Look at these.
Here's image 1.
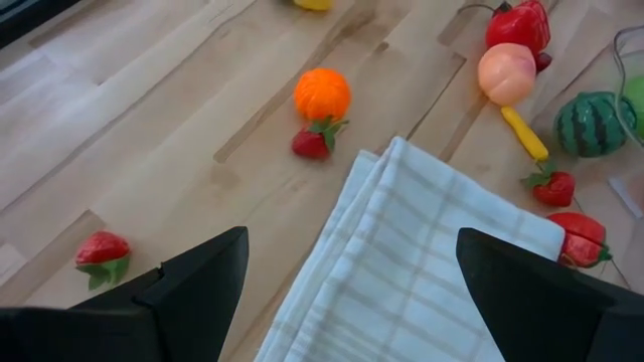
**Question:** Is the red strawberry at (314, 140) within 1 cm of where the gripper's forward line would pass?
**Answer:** no

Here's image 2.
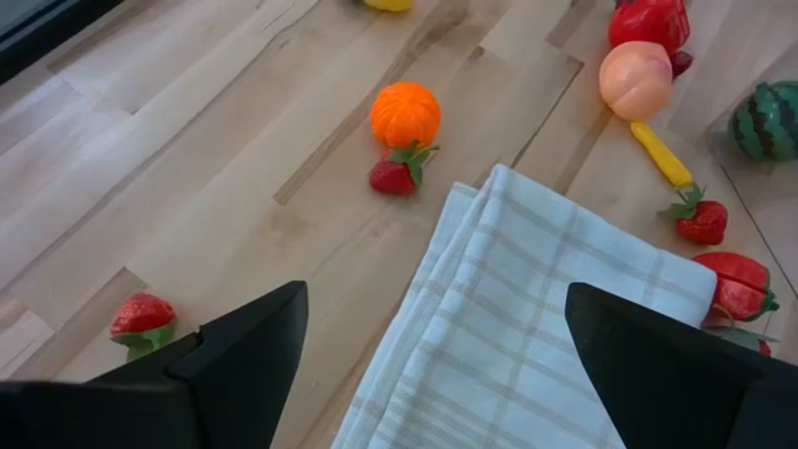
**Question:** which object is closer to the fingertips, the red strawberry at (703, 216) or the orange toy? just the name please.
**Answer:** the orange toy

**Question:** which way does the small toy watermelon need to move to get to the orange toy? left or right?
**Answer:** left

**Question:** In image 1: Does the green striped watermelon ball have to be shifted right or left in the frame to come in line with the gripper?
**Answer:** left

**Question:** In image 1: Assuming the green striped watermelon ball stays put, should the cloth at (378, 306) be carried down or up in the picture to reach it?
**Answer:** up

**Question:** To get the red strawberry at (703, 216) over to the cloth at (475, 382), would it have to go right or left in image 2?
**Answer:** left

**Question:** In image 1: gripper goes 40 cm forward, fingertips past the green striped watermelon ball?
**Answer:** yes

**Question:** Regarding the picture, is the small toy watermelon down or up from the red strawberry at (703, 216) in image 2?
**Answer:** up

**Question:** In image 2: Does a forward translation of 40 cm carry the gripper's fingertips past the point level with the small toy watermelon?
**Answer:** yes

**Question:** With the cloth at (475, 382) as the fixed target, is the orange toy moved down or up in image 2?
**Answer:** down

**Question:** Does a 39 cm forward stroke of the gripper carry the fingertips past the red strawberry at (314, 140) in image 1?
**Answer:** yes

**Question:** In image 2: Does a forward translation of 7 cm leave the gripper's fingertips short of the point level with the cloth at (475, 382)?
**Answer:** yes

